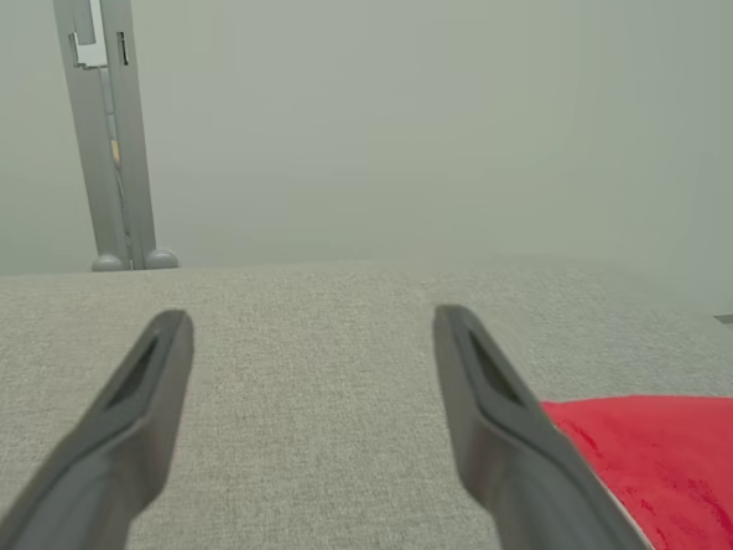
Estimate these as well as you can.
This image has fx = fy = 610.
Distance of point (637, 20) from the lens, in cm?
76.5 centimetres.
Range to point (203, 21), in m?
0.648 metres.
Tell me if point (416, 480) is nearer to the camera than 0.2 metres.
No.
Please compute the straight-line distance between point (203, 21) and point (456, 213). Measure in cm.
40.0 centimetres.
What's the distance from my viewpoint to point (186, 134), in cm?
70.0 centimetres.
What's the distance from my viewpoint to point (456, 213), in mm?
835 millimetres.
